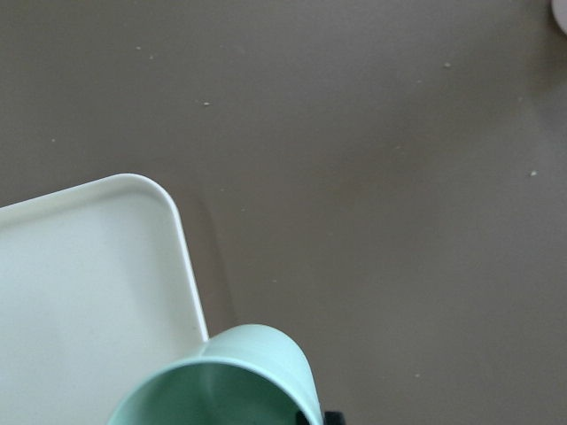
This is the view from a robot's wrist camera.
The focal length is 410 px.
camera-nearest of the surface at (x=486, y=305) and the surface at (x=283, y=388): The surface at (x=283, y=388).
viewer distance to the cup at (x=221, y=381): 8.8 inches.
the surface at (x=477, y=73) camera depth: 9.4 inches.
the surface at (x=34, y=362) vs the surface at (x=554, y=166) closest: The surface at (x=554, y=166).
viewer distance to the surface at (x=297, y=34): 9.9 inches.
distance camera to the surface at (x=456, y=55): 9.4 inches.
